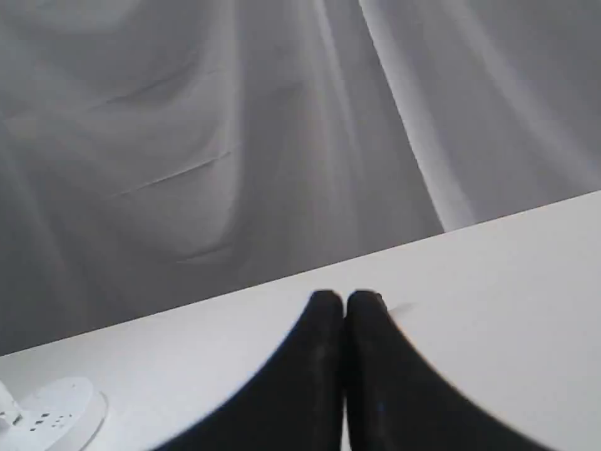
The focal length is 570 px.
* **farther of the surface at 437,148 and the surface at 546,431:** the surface at 437,148
* **farther of the surface at 382,79 and the surface at 251,295:** the surface at 382,79
* **farther of the surface at 204,232 and the surface at 581,140:** the surface at 204,232
* **direct distance the surface at 581,140–the surface at 437,148:** 26.2 cm
* **the surface at 575,82 / the surface at 382,79 distance:** 34.3 cm
* **measured depth of the surface at 575,82:** 96.2 cm
* **measured distance the surface at 546,431 to the surface at 204,232:** 90.2 cm
